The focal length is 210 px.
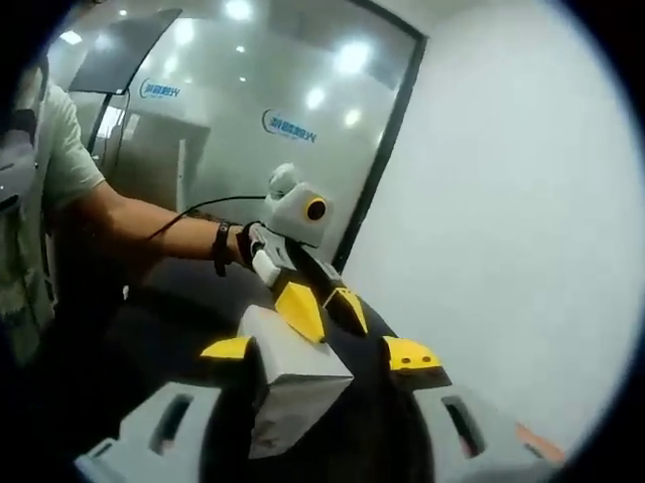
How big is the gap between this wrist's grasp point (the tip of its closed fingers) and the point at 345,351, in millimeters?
361

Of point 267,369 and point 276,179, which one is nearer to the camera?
point 267,369

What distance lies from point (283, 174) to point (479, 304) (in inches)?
19.50

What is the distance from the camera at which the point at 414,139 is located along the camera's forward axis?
773 mm

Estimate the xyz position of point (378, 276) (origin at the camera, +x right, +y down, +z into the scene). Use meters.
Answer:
(0.215, 0.134, 0.770)

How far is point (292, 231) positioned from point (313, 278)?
5.6cm

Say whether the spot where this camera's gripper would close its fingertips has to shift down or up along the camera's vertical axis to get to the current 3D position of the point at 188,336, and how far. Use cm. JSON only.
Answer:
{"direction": "down", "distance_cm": 10.8}

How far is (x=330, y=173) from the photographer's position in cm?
90.8

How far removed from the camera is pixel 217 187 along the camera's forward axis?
2.609 ft

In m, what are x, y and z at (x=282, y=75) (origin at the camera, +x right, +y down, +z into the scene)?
(-0.165, -0.711, 0.707)

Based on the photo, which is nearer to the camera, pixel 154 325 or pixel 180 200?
pixel 154 325

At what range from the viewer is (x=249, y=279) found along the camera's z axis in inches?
23.09

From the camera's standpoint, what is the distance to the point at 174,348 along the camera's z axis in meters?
0.242

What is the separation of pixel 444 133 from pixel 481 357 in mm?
728

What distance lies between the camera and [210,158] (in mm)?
748

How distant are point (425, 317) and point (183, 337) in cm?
57.8

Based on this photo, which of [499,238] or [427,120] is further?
[427,120]

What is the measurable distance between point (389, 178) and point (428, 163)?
230 mm

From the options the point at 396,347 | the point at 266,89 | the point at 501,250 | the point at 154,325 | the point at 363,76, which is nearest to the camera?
the point at 396,347

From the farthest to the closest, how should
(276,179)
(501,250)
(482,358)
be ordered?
(501,250), (482,358), (276,179)

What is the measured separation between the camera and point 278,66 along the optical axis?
68.6 cm

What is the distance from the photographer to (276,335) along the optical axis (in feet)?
0.412

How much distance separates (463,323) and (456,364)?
10.5 centimetres

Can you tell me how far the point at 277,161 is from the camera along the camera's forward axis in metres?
0.831

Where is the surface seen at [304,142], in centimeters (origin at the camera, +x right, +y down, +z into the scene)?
(-6.8, -41.6, 83.3)

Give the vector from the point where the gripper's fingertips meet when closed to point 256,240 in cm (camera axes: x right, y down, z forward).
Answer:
(-7.7, -5.5, 8.5)

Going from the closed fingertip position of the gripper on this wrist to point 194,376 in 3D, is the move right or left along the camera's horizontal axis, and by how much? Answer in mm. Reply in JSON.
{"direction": "left", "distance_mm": 60}
